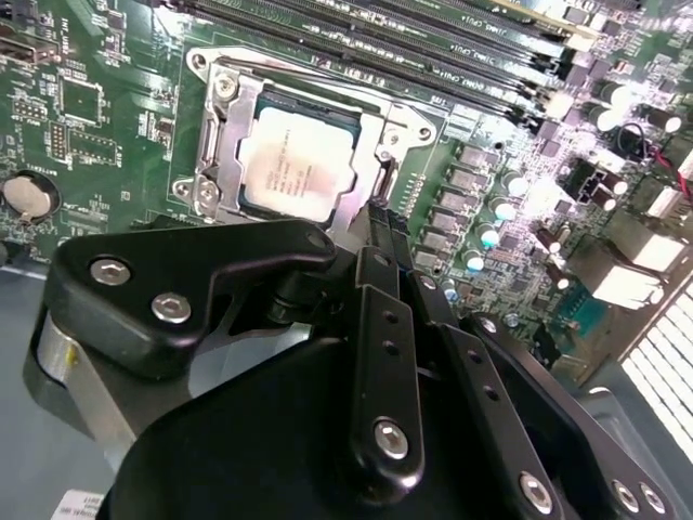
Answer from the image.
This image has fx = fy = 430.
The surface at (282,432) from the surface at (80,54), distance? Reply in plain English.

The distance separating the surface at (282,432) and the surface at (80,54) is roughly 174 mm.

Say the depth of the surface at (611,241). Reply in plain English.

From the lens, the surface at (611,241) is about 192 mm away.

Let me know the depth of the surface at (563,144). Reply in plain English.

From where the picture was taken, the surface at (563,144) is about 180 mm away.

